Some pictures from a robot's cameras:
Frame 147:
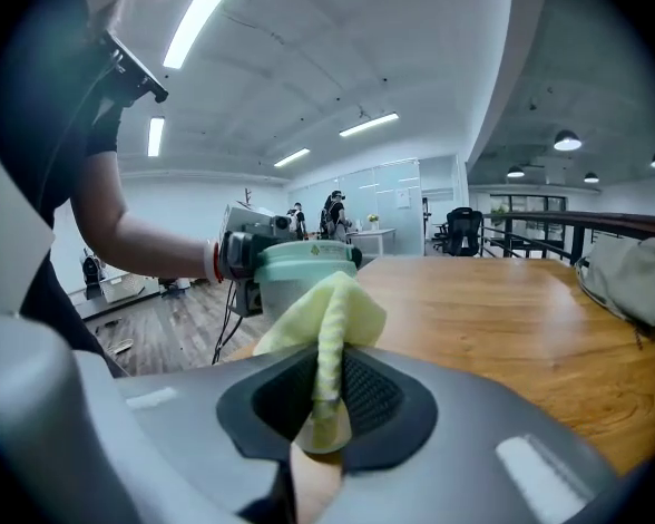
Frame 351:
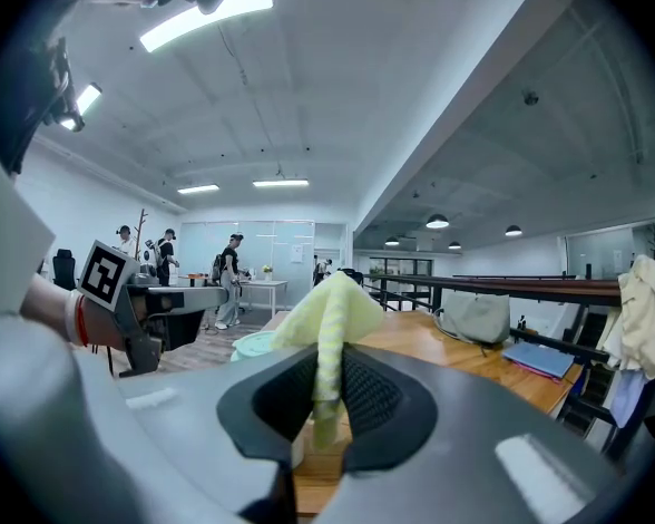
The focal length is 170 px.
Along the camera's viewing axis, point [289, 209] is 172.2 inches out.
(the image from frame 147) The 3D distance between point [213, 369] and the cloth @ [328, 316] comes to 2.7 inches.
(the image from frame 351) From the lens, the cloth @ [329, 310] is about 4.2 inches away.
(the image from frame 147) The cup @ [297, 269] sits 4.5 inches from the camera.
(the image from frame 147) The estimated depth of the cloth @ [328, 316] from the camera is 4.1 inches.
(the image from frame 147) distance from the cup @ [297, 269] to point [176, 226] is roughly 203.5 inches
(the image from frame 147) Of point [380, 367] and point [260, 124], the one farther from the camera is point [260, 124].
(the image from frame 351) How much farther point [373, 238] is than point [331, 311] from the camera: 232.5 inches.
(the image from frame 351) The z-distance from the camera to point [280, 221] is 171.6 inches.
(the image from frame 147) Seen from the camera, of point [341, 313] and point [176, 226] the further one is point [176, 226].
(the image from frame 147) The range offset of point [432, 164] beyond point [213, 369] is 126.9 inches.
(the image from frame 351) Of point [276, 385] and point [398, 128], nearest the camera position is point [276, 385].
